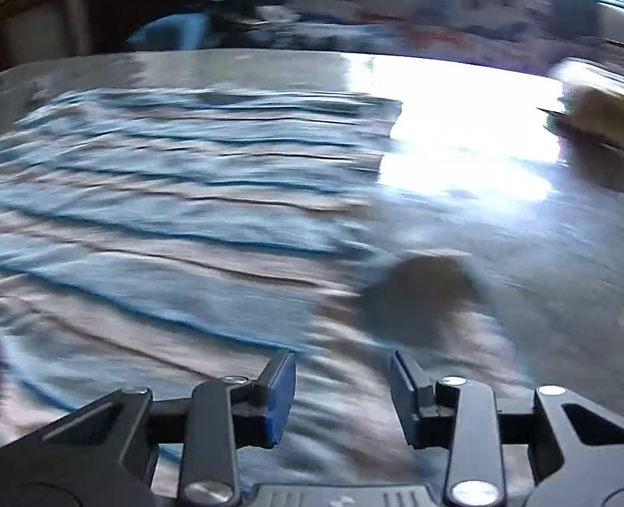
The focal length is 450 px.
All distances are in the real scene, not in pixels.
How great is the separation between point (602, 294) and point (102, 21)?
9.978 ft

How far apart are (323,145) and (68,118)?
11.89 inches

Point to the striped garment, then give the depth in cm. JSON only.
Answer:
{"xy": [171, 207], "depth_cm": 30.2}

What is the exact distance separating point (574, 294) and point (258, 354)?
17.4 cm

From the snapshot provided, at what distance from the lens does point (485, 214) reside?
0.285m

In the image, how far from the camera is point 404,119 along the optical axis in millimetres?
400

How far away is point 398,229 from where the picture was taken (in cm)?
27.4

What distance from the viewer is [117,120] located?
1.424 ft

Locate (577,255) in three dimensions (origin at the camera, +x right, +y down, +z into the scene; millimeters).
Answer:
(165, 1, 250)

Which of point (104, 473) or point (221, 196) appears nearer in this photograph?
point (104, 473)

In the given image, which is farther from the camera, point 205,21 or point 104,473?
point 205,21

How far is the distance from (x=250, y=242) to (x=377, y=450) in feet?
0.472

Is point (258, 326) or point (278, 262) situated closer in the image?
point (258, 326)

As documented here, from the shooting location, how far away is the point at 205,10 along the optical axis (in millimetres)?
1524

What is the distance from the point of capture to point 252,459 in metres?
0.157

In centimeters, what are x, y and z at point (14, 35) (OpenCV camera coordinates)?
(-211.3, -150.6, 241.0)

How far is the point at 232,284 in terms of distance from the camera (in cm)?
23.7

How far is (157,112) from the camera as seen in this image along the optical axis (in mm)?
439
